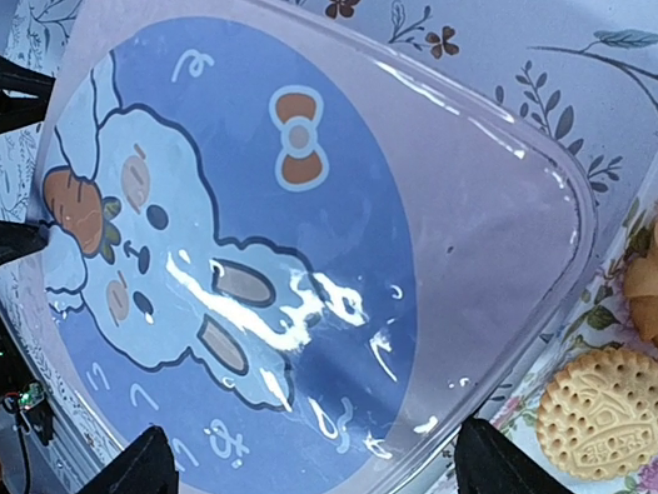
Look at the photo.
Operator: What is the depth value of the point at (340, 278), in mm?
Robot: 97 mm
Operator: What is the depth value of the point at (69, 3), in mm?
Robot: 250 mm
Operator: What is the depth value of the point at (222, 410), in mm?
Robot: 122 mm
Operator: What is the depth value of the point at (73, 213), in mm?
Robot: 140 mm
Operator: What is the depth value of the point at (5, 166), in mm?
Robot: 335 mm
Operator: What is the depth value of the point at (597, 445), in mm?
Robot: 109 mm
Operator: How far away does the point at (601, 60) sit from the point where this was shot, in mm?
Robot: 108 mm
